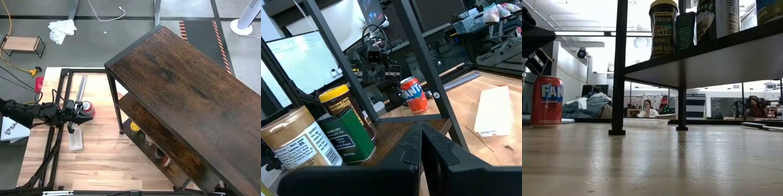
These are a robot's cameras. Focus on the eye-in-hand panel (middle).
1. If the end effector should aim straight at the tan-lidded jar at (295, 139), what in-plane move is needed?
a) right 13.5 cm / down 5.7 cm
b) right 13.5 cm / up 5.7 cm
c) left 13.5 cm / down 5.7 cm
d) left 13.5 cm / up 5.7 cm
c
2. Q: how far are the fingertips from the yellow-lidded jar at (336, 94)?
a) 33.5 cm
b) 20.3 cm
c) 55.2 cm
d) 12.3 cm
b
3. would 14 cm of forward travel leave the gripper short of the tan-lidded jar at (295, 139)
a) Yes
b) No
b
